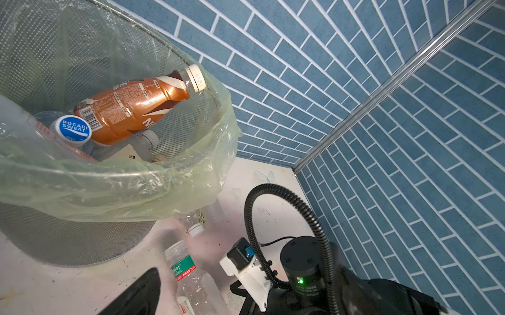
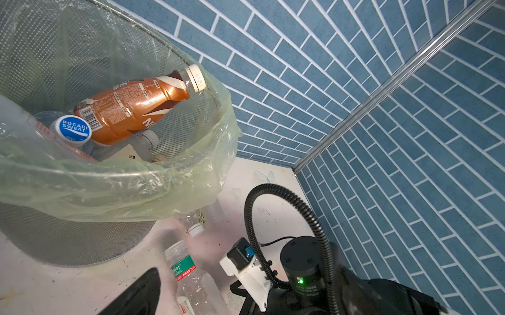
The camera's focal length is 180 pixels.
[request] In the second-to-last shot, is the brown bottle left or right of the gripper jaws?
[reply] left
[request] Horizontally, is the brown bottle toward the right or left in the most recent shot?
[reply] left
